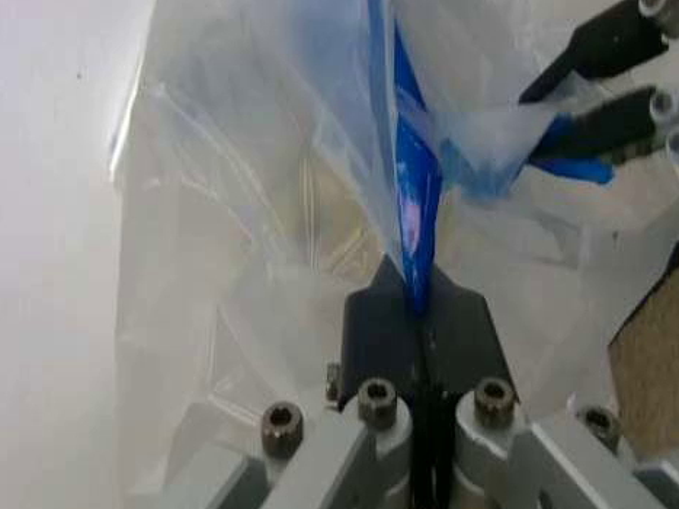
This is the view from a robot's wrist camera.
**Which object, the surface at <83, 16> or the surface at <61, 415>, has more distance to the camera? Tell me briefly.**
The surface at <61, 415> is further away.

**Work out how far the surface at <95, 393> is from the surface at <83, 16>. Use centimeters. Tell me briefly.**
About 22.2 centimeters, straight-line.

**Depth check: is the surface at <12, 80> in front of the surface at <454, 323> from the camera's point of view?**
Nope.

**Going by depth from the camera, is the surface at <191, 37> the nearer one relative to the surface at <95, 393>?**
Yep.

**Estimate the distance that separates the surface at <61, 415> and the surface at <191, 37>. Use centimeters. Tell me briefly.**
Roughly 25.5 centimeters.

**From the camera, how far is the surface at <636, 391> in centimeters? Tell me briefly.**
60.7 centimeters.

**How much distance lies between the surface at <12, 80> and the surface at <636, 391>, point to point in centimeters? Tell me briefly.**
71.2 centimeters

